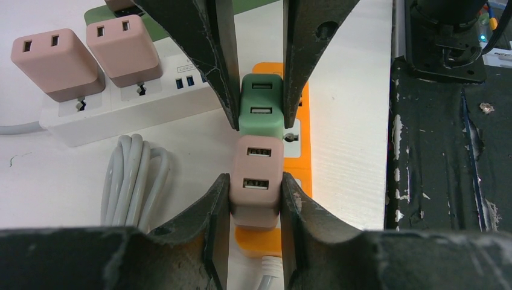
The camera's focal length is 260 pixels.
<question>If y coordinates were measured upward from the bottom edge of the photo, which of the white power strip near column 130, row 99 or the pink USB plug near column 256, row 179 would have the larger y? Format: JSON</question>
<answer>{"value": "the white power strip"}</answer>
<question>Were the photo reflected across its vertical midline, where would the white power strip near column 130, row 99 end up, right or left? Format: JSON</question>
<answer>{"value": "right"}</answer>
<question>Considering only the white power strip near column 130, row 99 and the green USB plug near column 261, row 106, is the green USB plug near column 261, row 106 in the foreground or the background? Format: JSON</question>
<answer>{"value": "the foreground"}</answer>
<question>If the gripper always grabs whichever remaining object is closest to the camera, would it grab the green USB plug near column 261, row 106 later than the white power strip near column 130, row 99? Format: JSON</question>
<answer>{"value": "no"}</answer>
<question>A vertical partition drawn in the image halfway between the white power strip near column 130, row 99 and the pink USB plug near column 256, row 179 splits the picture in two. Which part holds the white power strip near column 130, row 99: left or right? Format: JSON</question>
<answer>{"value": "left"}</answer>
